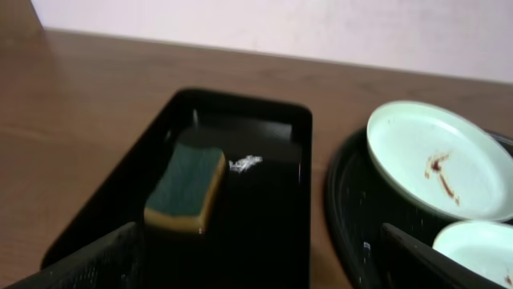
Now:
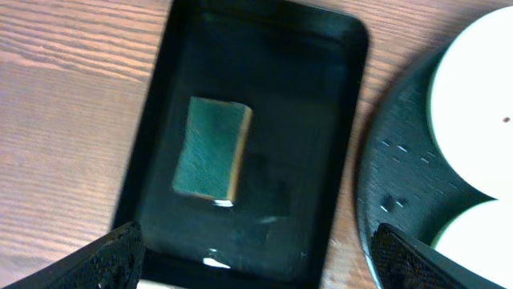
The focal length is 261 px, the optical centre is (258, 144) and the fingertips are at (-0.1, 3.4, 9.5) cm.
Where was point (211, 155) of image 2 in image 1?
[187, 184]
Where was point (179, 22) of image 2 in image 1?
[176, 107]
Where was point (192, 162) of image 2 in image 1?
[169, 188]
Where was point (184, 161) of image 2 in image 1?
[161, 187]
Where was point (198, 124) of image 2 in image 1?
[180, 161]
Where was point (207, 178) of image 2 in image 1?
[181, 198]
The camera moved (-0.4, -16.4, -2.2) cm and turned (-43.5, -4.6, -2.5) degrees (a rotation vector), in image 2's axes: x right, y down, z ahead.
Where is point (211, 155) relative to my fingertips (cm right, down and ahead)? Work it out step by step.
Same point in image 1: (187, 184)
Lens distortion: small
With the camera's turn undone = (187, 184) rotated by (43.5, 4.6, 2.5) degrees = (201, -40)
Parallax in y = -40 − 155 = -195 px
Pixels from centre = -40 − 144 = -184 px
Depth = (focal length × move down − pixels from centre × move ahead) ÷ parallax = (261 × (-16.4) − (-184) × (-2.2)) ÷ (-195) = (-4280.4 − 404.8) ÷ (-195) = -4685.2 ÷ (-195) = 24.0 cm
Right of the camera = (x − centre x) × depth ÷ focal length = (211 − 258) × 24.0 ÷ 261 = -4.3 cm
Down from the camera = (y − centre y) × depth ÷ focal length = (155 − 144) × 24.0 ÷ 261 = 1.0 cm
From the fingertips = (right, down, depth) − fingertips = (-4.3, 1.0, 24.0) − (-0.1, 3.4, 9.5) = (-4.2, -2.4, 14.5) cm
If I closed now, would that point be between the fingertips? no
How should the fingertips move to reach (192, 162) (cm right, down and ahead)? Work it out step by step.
Same point in image 1: (169, 188)
Lens distortion: small
With the camera's turn undone = (169, 188) rotated by (43.5, 4.6, 2.5) degrees = (181, -35)
Parallax in y = -35 − 162 = -197 px
Pixels from centre = -35 − 144 = -179 px
Depth = (focal length × move down − pixels from centre × move ahead) ÷ parallax = (261 × (-16.4) − (-179) × (-2.2)) ÷ (-197) = (-4280.4 − 393.8) ÷ (-197) = -4674.2 ÷ (-197) = 23.7 cm
Right of the camera = (x − centre x) × depth ÷ focal length = (192 − 258) × 23.7 ÷ 261 = -6.0 cm
Down from the camera = (y − centre y) × depth ÷ focal length = (162 − 144) × 23.7 ÷ 261 = 1.6 cm
From the fingertips = (right, down, depth) − fingertips = (-6.0, 1.6, 23.7) − (-0.1, 3.4, 9.5) = (-5.9, -1.8, 14.2) cm
If I closed now, would that point be between the fingertips? no
